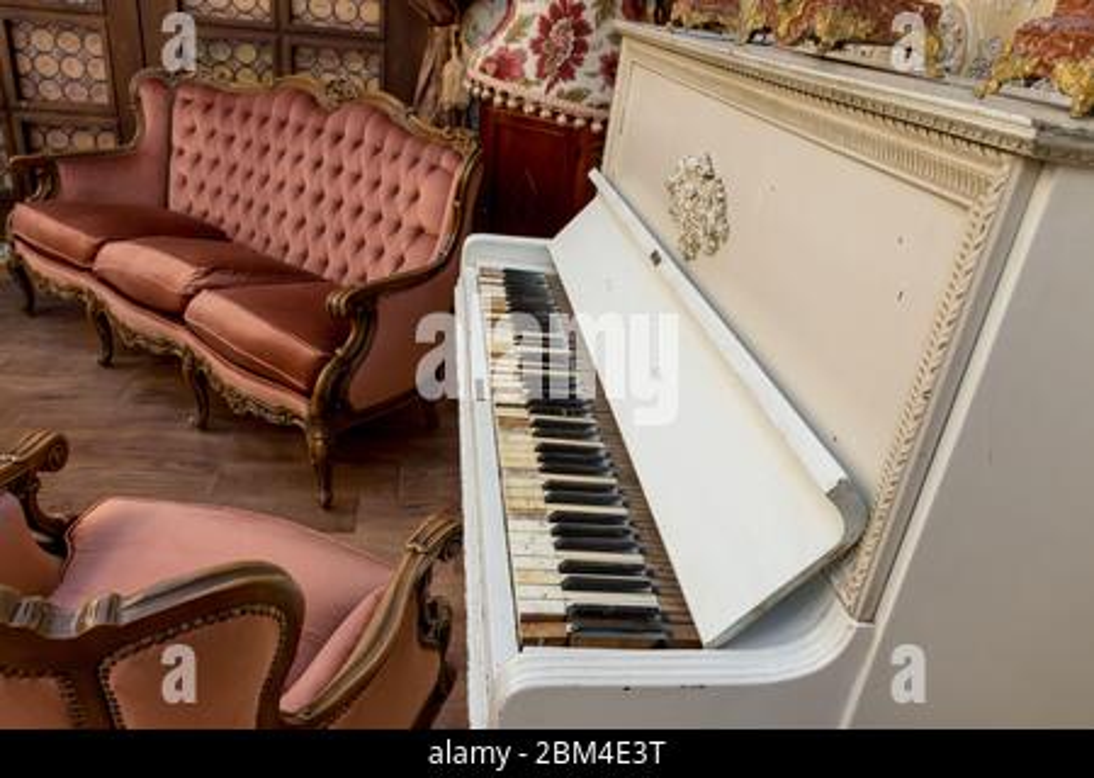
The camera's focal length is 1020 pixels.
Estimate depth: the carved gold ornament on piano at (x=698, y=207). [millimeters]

Its depth is about 1599 millimeters.

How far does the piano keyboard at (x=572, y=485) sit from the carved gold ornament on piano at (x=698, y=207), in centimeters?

~49 centimeters

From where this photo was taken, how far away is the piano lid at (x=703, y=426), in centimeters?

Its depth is about 137 centimeters.

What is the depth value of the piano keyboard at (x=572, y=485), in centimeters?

Looks like 145 centimeters.

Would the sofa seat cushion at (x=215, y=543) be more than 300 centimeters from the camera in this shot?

Nope

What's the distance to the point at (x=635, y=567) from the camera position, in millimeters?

I'd say 1280 millimeters.

